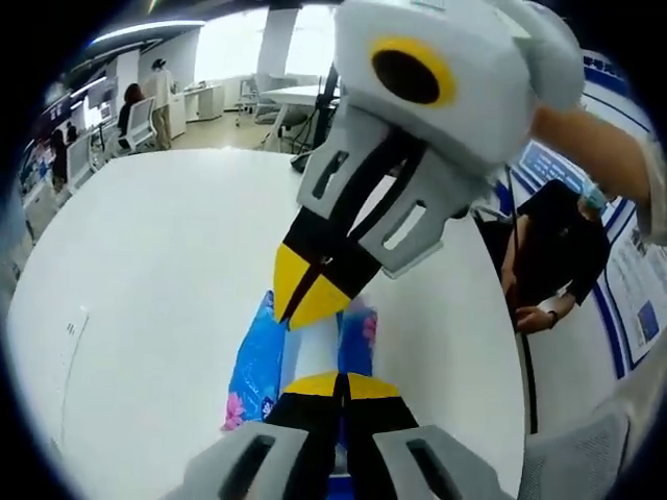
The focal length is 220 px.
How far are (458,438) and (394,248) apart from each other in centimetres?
20.1

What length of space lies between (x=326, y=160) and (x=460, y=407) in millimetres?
239

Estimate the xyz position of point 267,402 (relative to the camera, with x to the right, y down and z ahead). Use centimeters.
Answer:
(-4.5, 7.8, 10.8)

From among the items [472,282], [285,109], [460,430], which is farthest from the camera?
[285,109]

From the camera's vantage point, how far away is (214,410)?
0.129 metres

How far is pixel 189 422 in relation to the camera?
0.376ft

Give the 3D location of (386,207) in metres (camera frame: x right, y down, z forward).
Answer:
(0.018, -0.028, 0.092)

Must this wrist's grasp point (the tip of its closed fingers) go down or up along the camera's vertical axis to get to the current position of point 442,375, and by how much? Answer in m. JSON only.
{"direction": "down", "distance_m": 0.055}

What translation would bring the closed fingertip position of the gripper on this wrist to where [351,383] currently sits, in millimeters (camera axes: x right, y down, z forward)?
(6, 2, -32)

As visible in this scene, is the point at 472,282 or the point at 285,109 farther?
the point at 285,109

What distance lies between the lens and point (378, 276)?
0.255m

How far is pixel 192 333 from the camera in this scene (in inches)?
6.48

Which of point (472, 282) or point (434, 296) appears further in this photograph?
point (472, 282)

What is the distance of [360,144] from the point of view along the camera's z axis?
0.086m

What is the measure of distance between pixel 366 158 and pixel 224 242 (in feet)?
0.718

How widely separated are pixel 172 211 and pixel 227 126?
341.9 cm

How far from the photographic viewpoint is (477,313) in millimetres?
249

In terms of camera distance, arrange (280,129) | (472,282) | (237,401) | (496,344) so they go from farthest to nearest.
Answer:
(280,129) > (472,282) > (496,344) > (237,401)

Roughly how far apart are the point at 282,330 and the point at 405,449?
0.352 feet

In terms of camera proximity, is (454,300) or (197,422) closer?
(197,422)

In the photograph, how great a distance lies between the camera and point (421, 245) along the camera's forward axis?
9.0cm

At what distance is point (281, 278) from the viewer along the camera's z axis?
112 millimetres

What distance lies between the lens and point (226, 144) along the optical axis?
2.028 m

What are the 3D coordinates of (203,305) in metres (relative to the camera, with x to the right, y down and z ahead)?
(-0.140, 0.035, 0.185)

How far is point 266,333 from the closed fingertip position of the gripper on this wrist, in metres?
0.050

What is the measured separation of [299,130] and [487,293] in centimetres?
215.3

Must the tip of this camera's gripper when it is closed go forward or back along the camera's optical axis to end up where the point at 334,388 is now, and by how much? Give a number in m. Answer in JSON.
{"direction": "back", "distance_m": 0.035}
